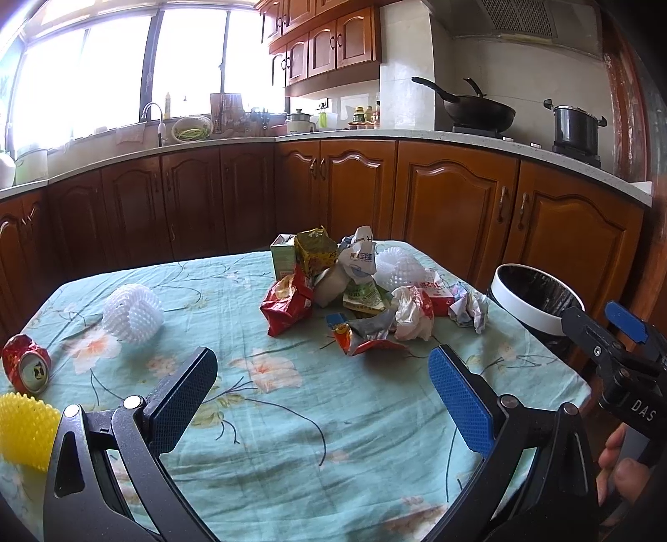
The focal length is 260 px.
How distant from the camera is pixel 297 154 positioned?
1.298 m

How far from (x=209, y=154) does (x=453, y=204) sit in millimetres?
1239

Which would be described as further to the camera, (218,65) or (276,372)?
(218,65)

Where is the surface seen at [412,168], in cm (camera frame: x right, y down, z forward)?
(32.1, -37.2, 81.5)

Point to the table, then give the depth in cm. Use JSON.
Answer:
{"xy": [259, 459], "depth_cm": 15.0}

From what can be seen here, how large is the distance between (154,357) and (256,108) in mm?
1917

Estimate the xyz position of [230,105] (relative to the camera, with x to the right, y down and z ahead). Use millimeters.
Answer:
(-636, -1187, 1447)

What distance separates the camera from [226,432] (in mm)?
167

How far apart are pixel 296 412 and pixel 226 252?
147.3 centimetres

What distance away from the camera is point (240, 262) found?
1.510 ft

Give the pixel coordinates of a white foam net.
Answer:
(132,314)

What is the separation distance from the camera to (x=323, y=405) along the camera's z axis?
0.665 ft

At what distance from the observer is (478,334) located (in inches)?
10.18

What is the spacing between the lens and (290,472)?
142mm

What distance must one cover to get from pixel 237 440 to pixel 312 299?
0.568 ft

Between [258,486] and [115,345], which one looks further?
[115,345]

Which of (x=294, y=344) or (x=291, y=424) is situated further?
(x=294, y=344)

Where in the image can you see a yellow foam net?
[25, 430]

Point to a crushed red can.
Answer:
[26, 369]

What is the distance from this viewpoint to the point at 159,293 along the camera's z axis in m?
0.354

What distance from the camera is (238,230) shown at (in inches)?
59.96
